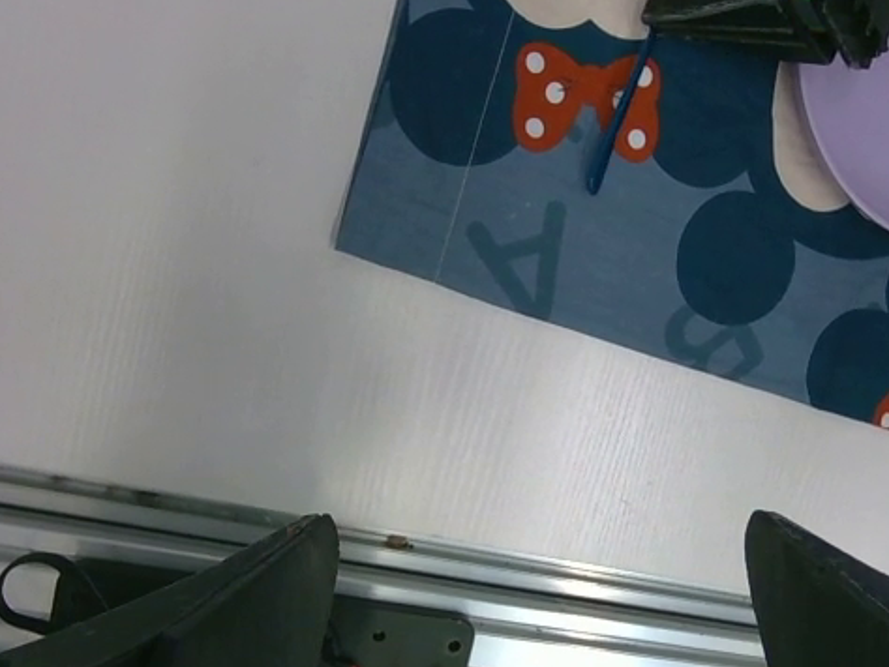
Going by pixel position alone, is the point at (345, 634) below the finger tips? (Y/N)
Y
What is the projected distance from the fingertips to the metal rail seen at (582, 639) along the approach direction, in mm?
97 millimetres
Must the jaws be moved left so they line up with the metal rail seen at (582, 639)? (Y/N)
N
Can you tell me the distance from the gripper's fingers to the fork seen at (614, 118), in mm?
282 millimetres
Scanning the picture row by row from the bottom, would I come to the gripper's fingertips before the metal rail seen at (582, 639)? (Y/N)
N
